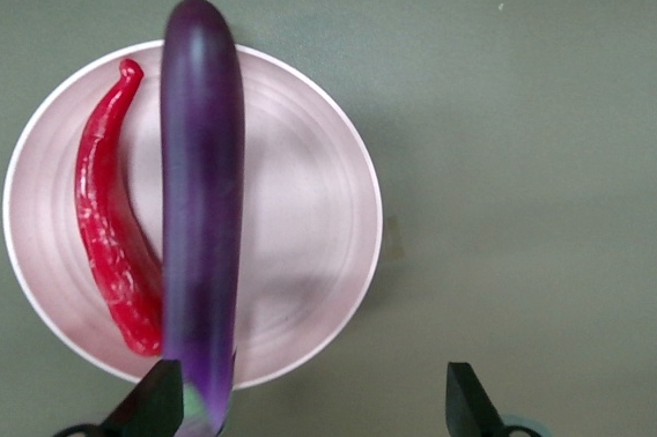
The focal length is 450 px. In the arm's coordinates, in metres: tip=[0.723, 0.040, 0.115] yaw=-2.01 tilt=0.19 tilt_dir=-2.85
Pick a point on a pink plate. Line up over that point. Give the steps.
Pink plate: pixel (311, 195)
Going straight down, the gripper lands at: (304, 264)
Gap right in the image ≈ 0.006 m
Gap up in the image ≈ 0.041 m
Image right, in the arm's axes = (cos(yaw), sin(yaw)) = (cos(-2.01), sin(-2.01)) = (-0.425, -0.905)
Image up, in the arm's axes = (-sin(yaw), cos(yaw)) = (0.905, -0.425)
Move = gap right · image right + gap up · image up = 0.006 · (-0.425, -0.905) + 0.041 · (0.905, -0.425) = (0.035, -0.023) m
Goal = tip + move = (0.723, 0.040) + (0.035, -0.023) = (0.758, 0.017) m
Distance to move = √(0.035² + (-0.023)²) = 0.042 m
Lined up to begin with (within 0.02 m)? 0.042 ≥ 0.02, so no
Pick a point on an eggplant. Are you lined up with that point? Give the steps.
Eggplant: pixel (204, 130)
Going straight down, the gripper lands at: (304, 264)
Gap right in the image ≈ -0.043 m
Gap up in the image ≈ 0.085 m
Image right, in the arm's axes = (cos(yaw), sin(yaw)) = (cos(-2.01), sin(-2.01)) = (-0.425, -0.905)
Image up, in the arm's axes = (-sin(yaw), cos(yaw)) = (0.905, -0.425)
Move = gap right · image right + gap up · image up = -0.043 · (-0.425, -0.905) + 0.085 · (0.905, -0.425) = (0.095, 0.003) m
Goal = tip + move = (0.723, 0.040) + (0.095, 0.003) = (0.818, 0.043) m
Distance to move = √(0.095² + 0.003²) = 0.095 m
Lined up (within 0.02 m)? 0.095 ≥ 0.02, so no
